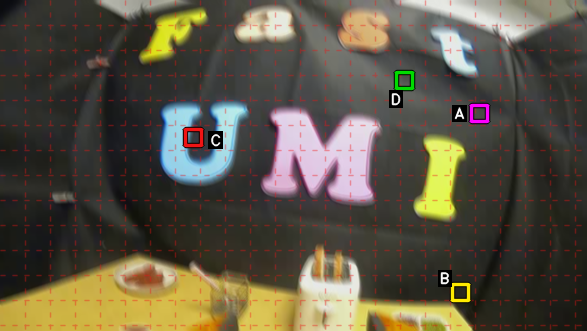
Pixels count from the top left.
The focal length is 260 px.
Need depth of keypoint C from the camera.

886 millimetres.

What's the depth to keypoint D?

843 millimetres.

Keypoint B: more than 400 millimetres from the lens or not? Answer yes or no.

Yes.

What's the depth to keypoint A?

798 millimetres.

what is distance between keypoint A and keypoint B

769 millimetres.

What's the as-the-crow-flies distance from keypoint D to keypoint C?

773 millimetres.

